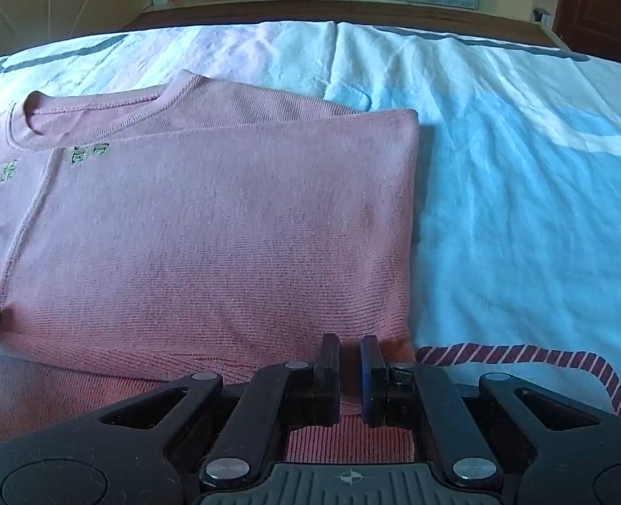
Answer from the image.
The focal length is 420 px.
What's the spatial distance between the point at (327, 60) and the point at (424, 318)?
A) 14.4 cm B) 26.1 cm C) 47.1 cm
B
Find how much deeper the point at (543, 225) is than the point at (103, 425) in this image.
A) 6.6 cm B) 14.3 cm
B
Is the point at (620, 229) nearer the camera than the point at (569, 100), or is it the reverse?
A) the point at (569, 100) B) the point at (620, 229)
B
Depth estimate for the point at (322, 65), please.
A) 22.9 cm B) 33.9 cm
B
